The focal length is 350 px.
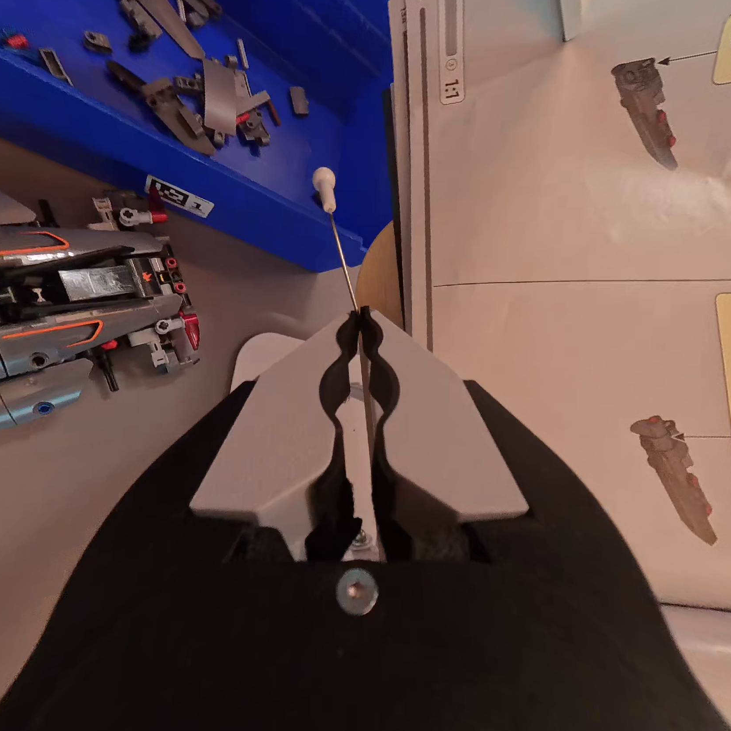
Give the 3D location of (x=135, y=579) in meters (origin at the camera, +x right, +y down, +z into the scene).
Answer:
(-0.035, 0.032, 0.055)

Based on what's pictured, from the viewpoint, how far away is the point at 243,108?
282mm

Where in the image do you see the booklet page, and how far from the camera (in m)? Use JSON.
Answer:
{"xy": [555, 221], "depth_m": 0.139}

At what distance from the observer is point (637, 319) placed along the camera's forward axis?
135mm

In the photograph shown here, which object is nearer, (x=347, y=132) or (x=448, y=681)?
(x=448, y=681)

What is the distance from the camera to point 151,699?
0.137 ft

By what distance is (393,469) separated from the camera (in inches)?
2.86

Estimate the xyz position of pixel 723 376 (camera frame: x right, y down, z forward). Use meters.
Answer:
(0.130, 0.004, 0.132)

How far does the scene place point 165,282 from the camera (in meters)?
0.216

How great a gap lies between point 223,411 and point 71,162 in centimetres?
24.0

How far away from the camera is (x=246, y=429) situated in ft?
0.261

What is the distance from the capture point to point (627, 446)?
134 mm

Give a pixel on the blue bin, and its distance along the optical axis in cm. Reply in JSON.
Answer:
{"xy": [75, 116], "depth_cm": 15.9}

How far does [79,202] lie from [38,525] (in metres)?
0.202

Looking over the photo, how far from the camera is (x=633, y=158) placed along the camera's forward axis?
135mm

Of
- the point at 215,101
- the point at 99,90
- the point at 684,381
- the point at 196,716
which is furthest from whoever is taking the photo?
the point at 215,101

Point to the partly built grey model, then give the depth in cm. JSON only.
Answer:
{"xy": [52, 312], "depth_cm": 17.1}

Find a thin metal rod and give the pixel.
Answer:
(344,262)

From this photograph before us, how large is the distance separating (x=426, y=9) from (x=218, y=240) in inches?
8.12

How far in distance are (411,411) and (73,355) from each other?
0.633ft

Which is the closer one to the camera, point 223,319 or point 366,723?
point 366,723
